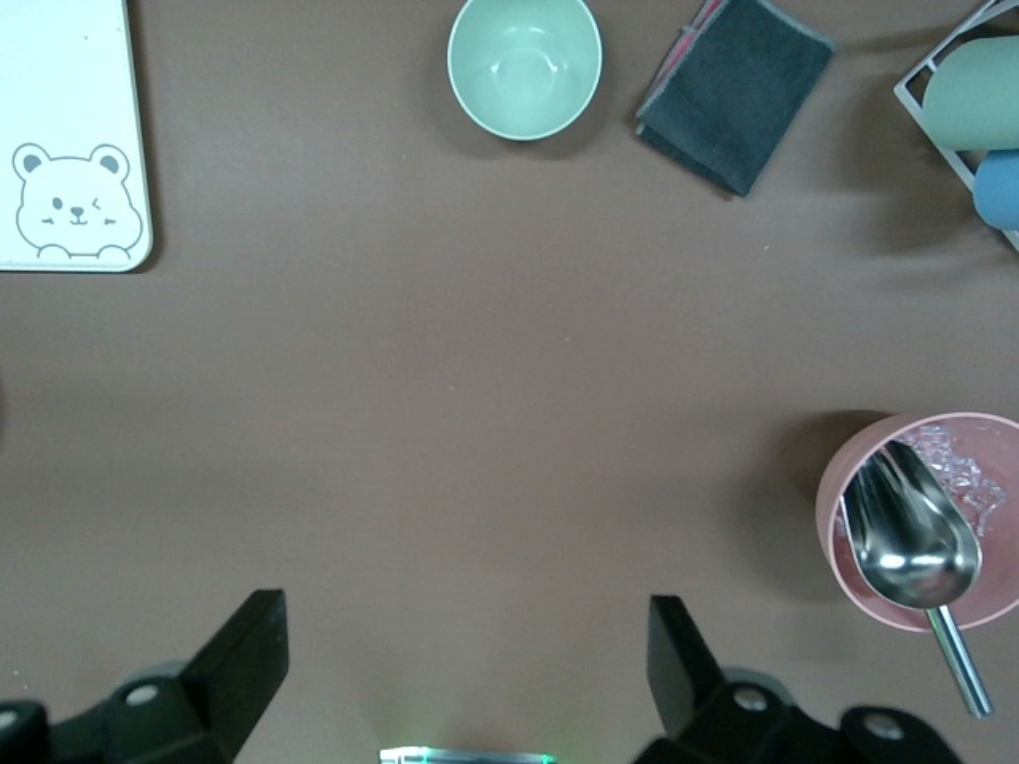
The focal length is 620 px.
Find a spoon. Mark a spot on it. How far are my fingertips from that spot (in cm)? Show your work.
Where the fingertips would meet: at (472, 608), depth ≈ 16.4 cm
Spoon: at (917, 556), depth ≈ 53.1 cm
Forward = object depth − fingertip depth = 53.1 − 16.4 = 36.7 cm
Right of the fingertips ≈ 36.3 cm
Down from the fingertips ≈ 9.0 cm
Distance = √(forward² + right² + down²) = √(36.7² + 36.3² + 9.0²) = 52.4 cm
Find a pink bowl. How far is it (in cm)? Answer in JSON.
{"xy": [984, 438], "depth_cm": 54.3}
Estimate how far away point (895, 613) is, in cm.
53.9
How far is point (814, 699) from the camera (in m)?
0.64
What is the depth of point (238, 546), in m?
0.62
